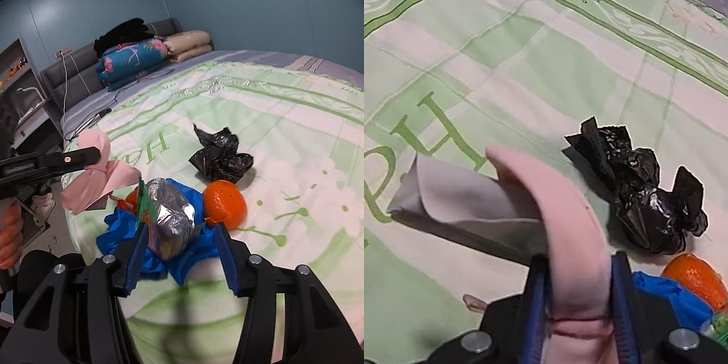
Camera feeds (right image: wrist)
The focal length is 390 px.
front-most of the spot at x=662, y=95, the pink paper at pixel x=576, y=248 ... pink paper at pixel x=576, y=248
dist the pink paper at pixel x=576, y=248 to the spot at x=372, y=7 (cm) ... 36.9
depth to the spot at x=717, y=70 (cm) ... 51.1
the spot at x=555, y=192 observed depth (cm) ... 10.9
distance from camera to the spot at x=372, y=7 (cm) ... 34.7
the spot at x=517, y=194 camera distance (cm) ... 11.2
